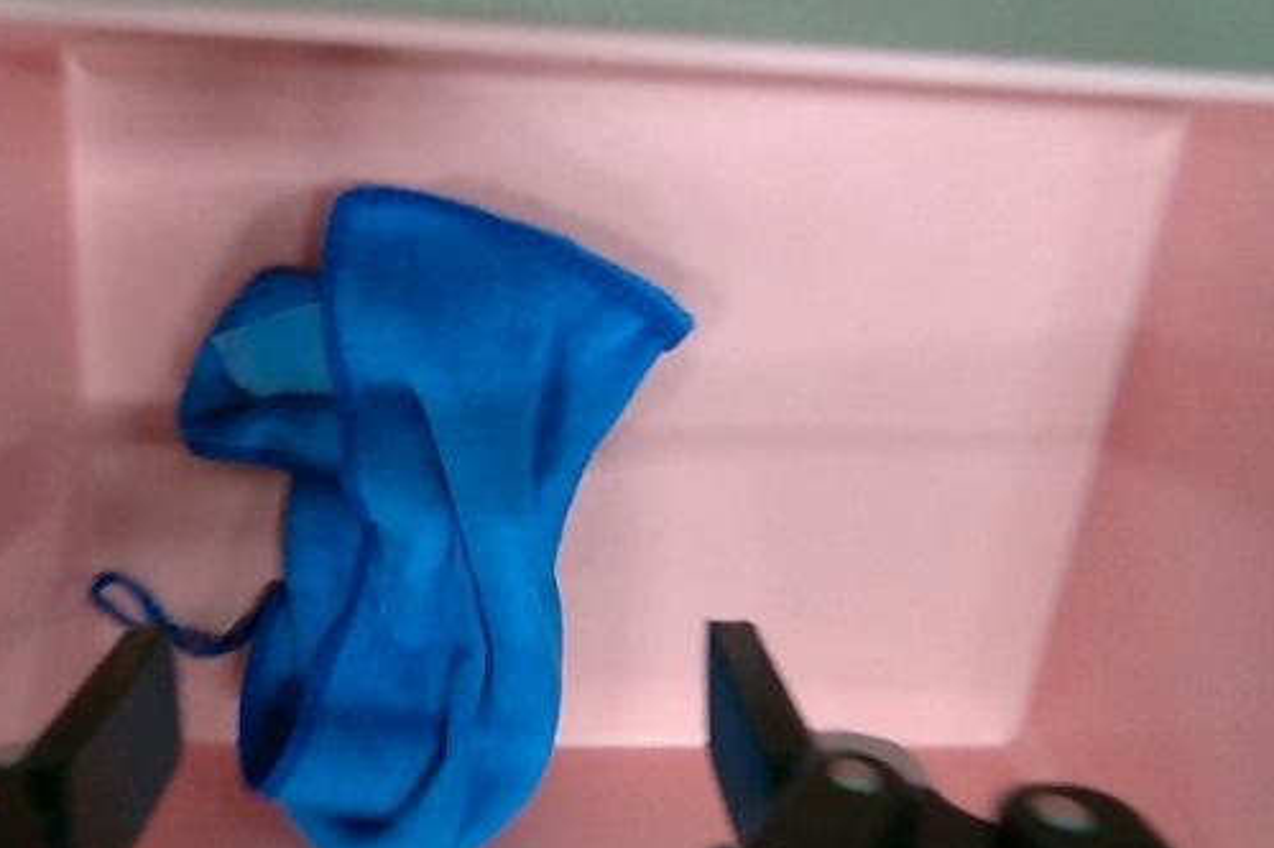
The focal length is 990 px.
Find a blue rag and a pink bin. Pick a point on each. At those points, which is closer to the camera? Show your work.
Blue rag: pixel (435, 386), depth ≈ 24.6 cm
Pink bin: pixel (979, 432), depth ≈ 29.3 cm
Comparison: 24.6 < 29.3
Answer: blue rag
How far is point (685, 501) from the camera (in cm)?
29.4
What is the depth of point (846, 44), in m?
0.26
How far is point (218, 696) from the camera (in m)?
0.31
